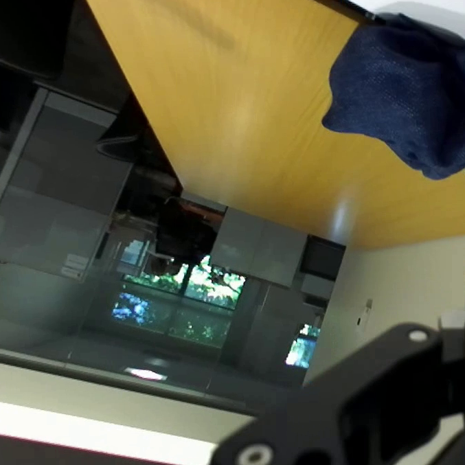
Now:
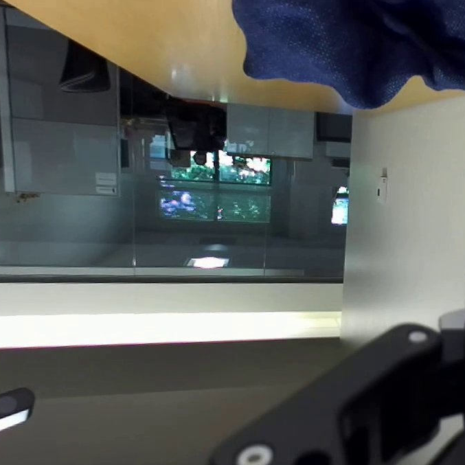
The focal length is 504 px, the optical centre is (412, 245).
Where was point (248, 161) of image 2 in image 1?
[226, 276]
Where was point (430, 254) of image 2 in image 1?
hidden
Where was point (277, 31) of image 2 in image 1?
[375, 85]
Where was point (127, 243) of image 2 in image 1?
[69, 335]
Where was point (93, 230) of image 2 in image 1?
[37, 315]
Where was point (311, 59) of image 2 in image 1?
[400, 113]
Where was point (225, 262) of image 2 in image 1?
[164, 378]
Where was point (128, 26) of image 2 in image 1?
[200, 93]
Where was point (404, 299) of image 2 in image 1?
hidden
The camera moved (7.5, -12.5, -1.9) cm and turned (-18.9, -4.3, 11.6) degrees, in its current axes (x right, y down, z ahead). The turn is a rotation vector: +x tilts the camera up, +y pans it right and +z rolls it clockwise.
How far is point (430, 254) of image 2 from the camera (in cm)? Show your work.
Same point in image 1: hidden, so can't triangulate
Depth by eye: about 170.6 cm
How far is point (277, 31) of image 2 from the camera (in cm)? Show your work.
Same point in image 1: (375, 85)
Lens distortion: small
With the camera's turn undone = (375, 85) rotated by (18.9, 4.3, -11.6) degrees = (354, -116)
Disparity in y = -116 - 31 = -147 px
Pixels from centre = -116 - 245 = -361 px
Depth = (focal length * move down - pixels from centre * move ahead) / disparity = (504 * (-12.5) - (-361) * (-1.9)) / (-147) = (-6300 - 685.9) / (-147) = -6985.9 / (-147) = 47.5 cm
